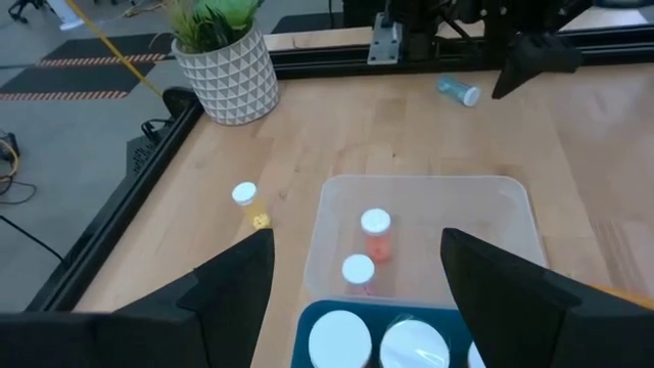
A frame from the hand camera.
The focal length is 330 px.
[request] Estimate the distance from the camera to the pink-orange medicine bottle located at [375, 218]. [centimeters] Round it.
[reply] about 30 centimeters
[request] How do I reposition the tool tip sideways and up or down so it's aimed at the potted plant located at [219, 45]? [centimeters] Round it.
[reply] left by 16 centimeters, up by 8 centimeters
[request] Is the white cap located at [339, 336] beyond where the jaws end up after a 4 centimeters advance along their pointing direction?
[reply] yes
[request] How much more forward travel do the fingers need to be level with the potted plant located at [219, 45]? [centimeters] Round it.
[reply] about 38 centimeters
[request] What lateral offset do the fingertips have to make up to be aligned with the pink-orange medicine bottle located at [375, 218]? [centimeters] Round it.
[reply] right by 3 centimeters
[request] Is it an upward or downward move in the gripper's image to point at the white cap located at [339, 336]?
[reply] down
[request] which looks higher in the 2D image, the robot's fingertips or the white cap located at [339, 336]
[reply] the robot's fingertips
